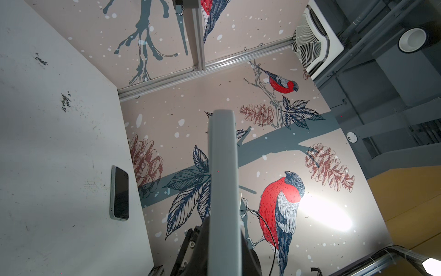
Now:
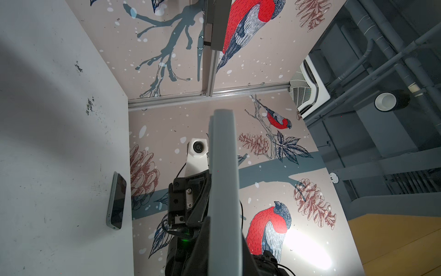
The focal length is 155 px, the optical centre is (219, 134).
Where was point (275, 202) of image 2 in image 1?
[286, 172]
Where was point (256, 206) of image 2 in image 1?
[265, 179]
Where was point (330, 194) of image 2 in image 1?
[346, 156]
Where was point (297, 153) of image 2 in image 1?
[307, 117]
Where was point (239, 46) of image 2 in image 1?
[225, 2]
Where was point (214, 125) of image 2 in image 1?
moved
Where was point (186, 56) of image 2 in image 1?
[166, 27]
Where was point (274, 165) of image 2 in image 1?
[282, 134]
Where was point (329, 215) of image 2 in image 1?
[346, 178]
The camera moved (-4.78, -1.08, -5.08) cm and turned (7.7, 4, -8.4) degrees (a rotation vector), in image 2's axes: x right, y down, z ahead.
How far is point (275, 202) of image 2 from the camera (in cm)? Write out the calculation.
Same point in image 1: (286, 172)
Lens distortion: small, but non-square pixels can throw off triangulation
Depth by eye ≈ 72.6 cm
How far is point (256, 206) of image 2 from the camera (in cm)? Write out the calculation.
Same point in image 1: (265, 179)
Lens distortion: small, but non-square pixels can throw off triangulation
Depth by eye ≈ 71.0 cm
